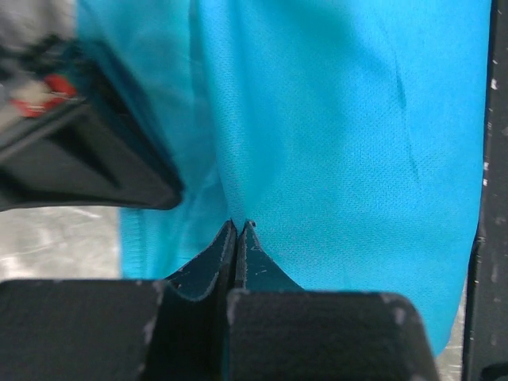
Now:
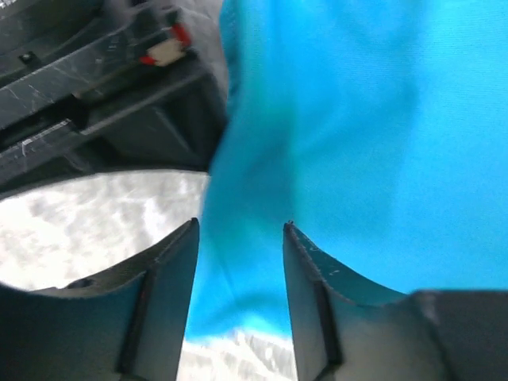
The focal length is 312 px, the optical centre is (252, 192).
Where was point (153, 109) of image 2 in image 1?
moved
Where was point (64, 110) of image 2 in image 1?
out of view
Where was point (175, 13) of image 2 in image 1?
moved
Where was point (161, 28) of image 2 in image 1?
moved
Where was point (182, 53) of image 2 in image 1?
moved
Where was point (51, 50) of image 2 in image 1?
out of view
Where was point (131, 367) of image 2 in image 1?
on the gripper
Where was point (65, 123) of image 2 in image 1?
out of view
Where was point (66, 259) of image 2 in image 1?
out of view
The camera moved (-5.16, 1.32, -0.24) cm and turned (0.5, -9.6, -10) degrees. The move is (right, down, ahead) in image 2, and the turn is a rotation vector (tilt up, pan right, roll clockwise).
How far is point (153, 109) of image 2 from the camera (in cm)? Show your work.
Match in image 1: it moved, so can't triangulate
Depth by eye ≈ 12.8 cm
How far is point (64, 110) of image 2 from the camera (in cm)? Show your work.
Match in image 1: out of view, so can't triangulate
Depth by eye ≈ 11.2 cm
